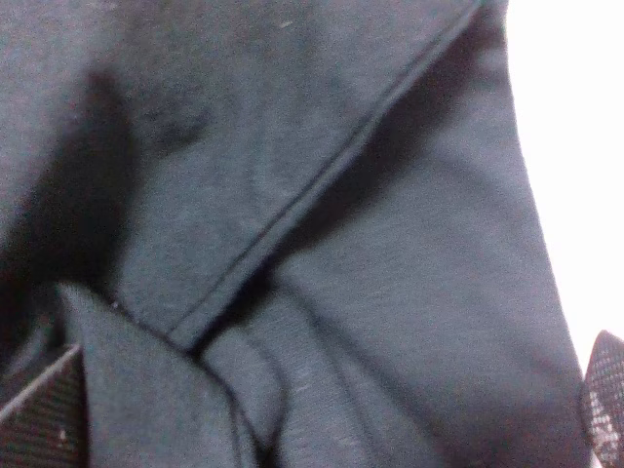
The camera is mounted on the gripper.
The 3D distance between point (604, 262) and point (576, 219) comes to 0.016m.
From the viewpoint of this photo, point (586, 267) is 0.190m away.
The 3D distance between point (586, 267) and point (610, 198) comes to 0.026m.
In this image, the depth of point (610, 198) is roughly 0.196m.
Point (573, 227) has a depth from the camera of 0.192m.
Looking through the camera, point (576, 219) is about 0.193m away.
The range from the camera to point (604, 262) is 0.191m.
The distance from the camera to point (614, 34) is 0.209m.
